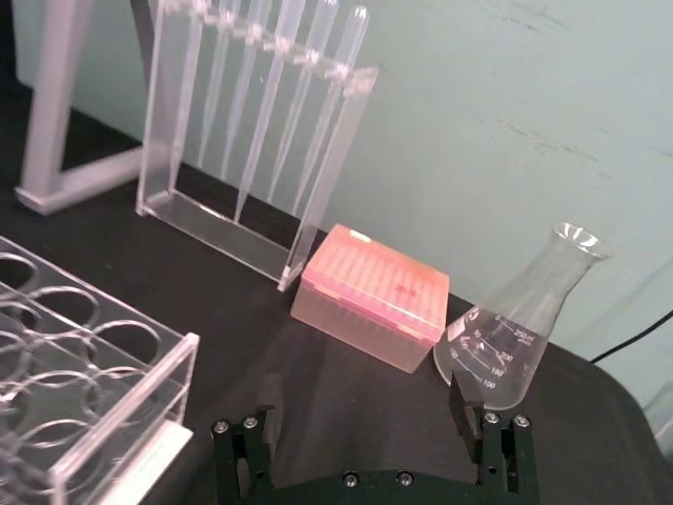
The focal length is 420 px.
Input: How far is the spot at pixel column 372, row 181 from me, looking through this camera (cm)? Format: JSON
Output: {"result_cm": 74.1}
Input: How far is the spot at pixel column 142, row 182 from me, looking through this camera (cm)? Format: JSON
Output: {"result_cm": 36.5}
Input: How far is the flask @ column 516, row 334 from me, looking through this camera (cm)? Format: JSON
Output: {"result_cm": 29.9}
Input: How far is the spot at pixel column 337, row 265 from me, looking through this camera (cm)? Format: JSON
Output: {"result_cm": 32.4}
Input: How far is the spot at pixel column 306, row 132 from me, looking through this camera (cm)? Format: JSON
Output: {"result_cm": 72.4}
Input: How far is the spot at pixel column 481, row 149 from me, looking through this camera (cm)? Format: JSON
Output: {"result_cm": 66.1}
